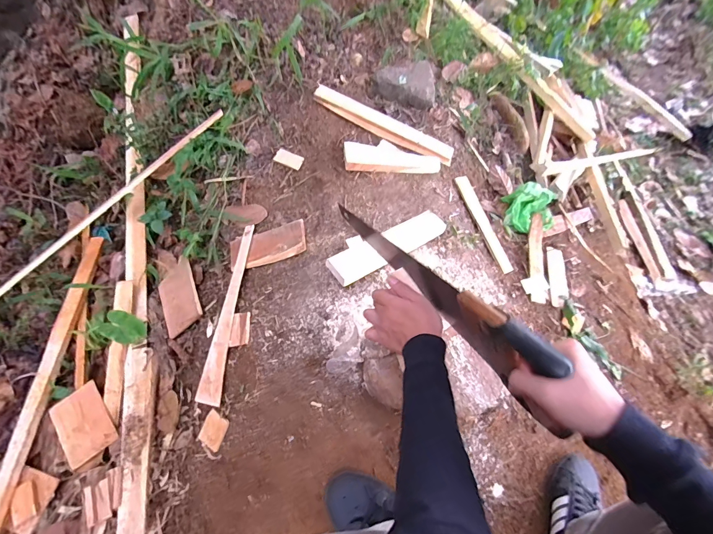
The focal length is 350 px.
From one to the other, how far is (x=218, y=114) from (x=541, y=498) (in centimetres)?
114.4

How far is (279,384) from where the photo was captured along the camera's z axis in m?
0.676

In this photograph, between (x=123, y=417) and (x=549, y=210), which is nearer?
(x=123, y=417)

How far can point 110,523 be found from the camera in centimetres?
70.3

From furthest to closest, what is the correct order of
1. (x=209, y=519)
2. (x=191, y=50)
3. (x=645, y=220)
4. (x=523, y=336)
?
(x=645, y=220), (x=191, y=50), (x=209, y=519), (x=523, y=336)

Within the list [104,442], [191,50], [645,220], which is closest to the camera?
[104,442]

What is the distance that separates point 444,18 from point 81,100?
1246 millimetres

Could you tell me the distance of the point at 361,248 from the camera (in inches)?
30.62

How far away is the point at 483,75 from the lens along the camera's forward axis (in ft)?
3.665

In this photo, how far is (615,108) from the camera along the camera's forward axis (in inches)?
78.44

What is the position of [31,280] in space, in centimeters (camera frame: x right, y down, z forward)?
(-92.8, 3.8, 100.6)

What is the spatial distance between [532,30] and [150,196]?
1598mm

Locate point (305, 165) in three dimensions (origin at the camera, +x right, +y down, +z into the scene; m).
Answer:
(-0.129, -0.261, 0.900)

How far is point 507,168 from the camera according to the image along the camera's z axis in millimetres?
1130

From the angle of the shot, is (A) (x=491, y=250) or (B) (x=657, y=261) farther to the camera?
(B) (x=657, y=261)

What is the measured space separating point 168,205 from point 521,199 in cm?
101.0

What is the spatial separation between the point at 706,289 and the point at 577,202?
1.993 ft

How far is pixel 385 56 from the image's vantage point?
1036mm

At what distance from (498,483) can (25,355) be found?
3.808 feet

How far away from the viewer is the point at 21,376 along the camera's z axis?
0.866 meters

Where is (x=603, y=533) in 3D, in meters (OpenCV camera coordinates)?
(0.359, 0.387, 0.512)

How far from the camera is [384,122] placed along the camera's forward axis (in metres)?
0.952

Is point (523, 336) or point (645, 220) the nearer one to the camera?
point (523, 336)
